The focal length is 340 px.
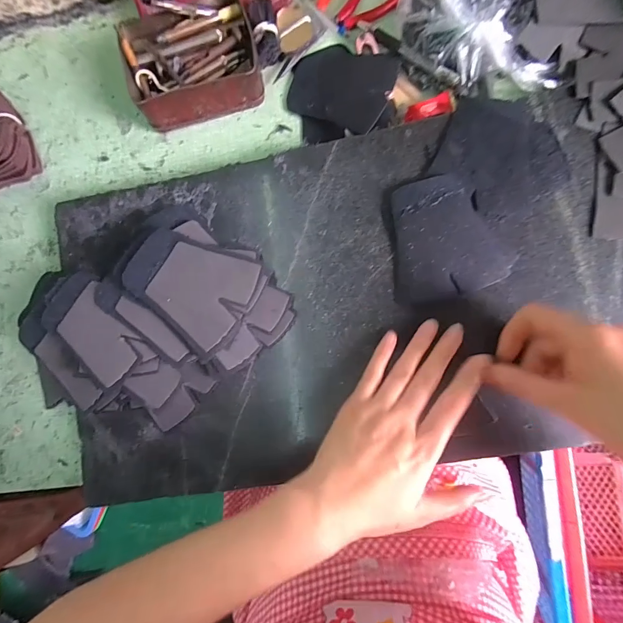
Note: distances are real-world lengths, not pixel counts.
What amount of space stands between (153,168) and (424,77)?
11.33 inches

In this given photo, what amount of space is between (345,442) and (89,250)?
0.298 meters

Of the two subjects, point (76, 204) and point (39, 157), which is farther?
point (39, 157)

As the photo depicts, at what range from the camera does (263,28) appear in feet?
1.061

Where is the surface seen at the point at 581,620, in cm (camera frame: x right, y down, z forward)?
(32.3, 37.1, 42.5)

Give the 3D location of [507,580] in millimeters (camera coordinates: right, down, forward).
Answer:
(200, 275, 359)

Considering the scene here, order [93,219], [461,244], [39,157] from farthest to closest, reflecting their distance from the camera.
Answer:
1. [39,157]
2. [93,219]
3. [461,244]

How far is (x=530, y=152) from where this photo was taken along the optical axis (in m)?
0.296

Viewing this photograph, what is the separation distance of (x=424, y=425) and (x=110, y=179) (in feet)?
1.286

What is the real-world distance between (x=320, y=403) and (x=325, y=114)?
27.5 cm

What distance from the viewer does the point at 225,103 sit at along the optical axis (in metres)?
0.335

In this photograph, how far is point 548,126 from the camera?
0.297 metres

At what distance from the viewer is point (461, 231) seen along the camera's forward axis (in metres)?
0.293

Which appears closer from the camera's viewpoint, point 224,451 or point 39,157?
point 224,451

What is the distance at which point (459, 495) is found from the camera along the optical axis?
0.259 meters

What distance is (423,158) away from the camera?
0.304 metres

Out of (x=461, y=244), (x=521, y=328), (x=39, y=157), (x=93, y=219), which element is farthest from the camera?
(x=39, y=157)

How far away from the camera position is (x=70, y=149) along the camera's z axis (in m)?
0.362

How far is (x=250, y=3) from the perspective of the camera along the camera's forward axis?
1.047 ft

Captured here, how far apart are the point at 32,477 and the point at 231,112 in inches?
17.09

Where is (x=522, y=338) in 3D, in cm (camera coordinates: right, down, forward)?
(15.9, 2.0, 26.3)

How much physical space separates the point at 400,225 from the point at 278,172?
12.4 centimetres
